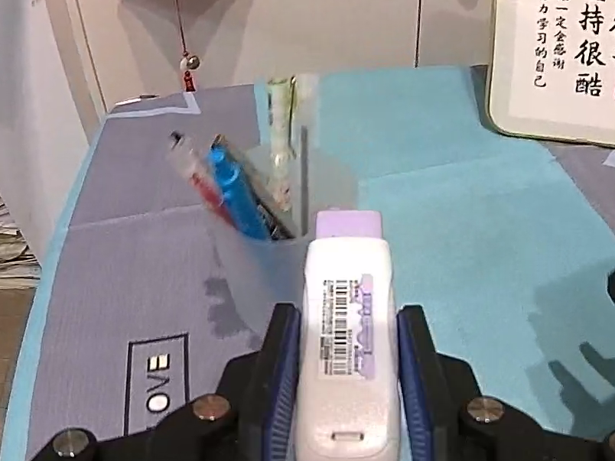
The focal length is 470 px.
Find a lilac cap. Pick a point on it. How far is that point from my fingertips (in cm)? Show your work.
Where the fingertips would meet: pixel (353, 323), depth ≈ 13.1 cm
Lilac cap: pixel (333, 221), depth ≈ 14.3 cm
Forward = object depth - fingertip depth = 14.3 - 13.1 = 1.2 cm
Right of the fingertips ≈ -0.6 cm
Down from the fingertips ≈ -2.9 cm
Total distance = √(forward² + right² + down²) = √(1.2² + (-0.6)² + (-2.9)²) = 3.2 cm
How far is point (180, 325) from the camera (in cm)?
26.5
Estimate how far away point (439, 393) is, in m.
0.08
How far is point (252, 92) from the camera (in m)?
0.48
